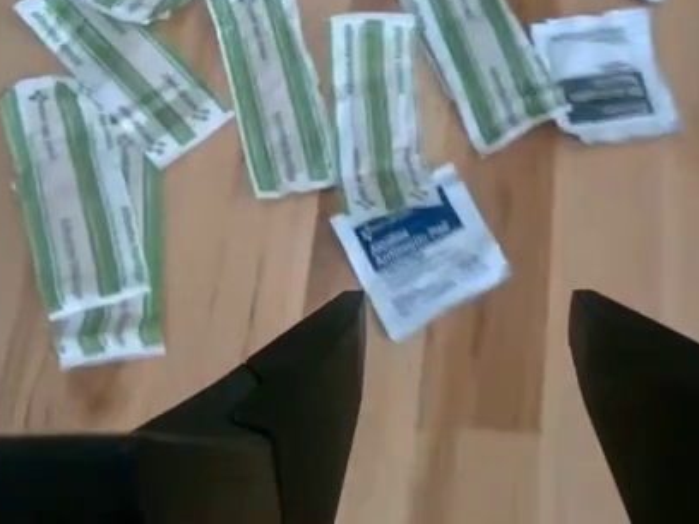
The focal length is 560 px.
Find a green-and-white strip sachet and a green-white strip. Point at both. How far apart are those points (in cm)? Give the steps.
Green-and-white strip sachet: pixel (285, 127), depth: about 21.0 cm
Green-white strip: pixel (72, 187), depth: about 19.7 cm
Difference across the image: about 7.6 cm
Depth difference = 21.0 - 19.7 = 1.3 cm
Total distance = sqrt(difference across the image^2 + depth difference^2) = sqrt(7.6^2 + 1.3^2) = 7.7 cm
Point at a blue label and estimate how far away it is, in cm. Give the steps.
Location: (396, 235)
Edge pixels: (365, 250), (455, 211)
Span in pixels = sqrt((455 - 365)^2 + (250 - 211)^2) = 98 px
Actual span: about 3.6 cm
Depth = focal length * actual span / span in pixels = 560 * 3.6 / 98 = 20.6 cm
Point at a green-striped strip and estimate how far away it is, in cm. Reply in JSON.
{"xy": [293, 62], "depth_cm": 21.7}
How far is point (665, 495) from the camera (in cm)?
7.3
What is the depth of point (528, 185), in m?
0.214
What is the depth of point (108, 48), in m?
0.211
